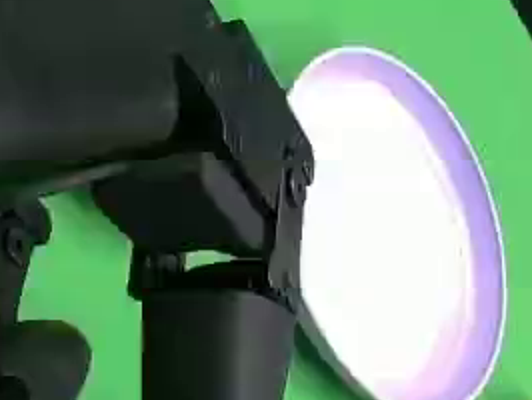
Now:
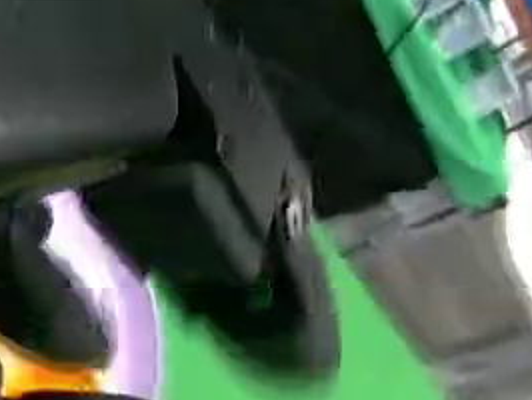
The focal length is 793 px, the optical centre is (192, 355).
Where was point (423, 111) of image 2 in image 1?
out of view
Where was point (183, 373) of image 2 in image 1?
[506, 329]
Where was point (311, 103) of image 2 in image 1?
out of view
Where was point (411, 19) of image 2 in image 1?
out of view
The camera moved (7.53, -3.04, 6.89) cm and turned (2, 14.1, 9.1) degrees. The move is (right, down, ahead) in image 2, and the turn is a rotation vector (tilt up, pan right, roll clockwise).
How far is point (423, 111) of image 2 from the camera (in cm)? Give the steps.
In image 1: out of view, so can't triangulate
Depth by eye: about 100.5 cm
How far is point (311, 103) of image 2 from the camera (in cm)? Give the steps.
In image 1: out of view, so can't triangulate
Depth by eye: about 103.2 cm
